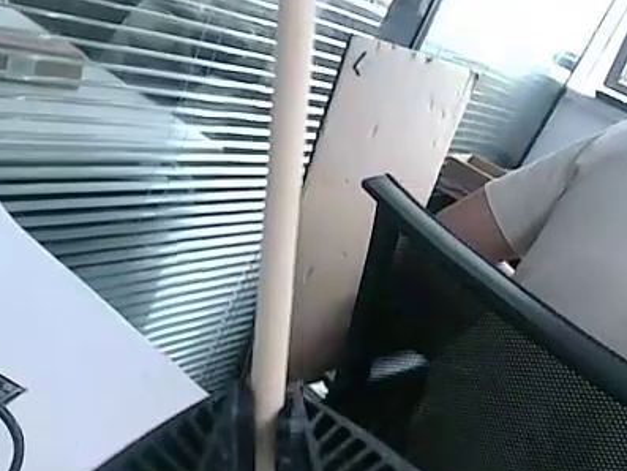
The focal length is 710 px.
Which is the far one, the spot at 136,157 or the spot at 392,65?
the spot at 392,65

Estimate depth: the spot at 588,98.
212.0 cm

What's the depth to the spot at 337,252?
118.7 cm

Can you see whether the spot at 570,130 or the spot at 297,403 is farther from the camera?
the spot at 570,130

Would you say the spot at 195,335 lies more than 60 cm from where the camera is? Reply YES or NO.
YES

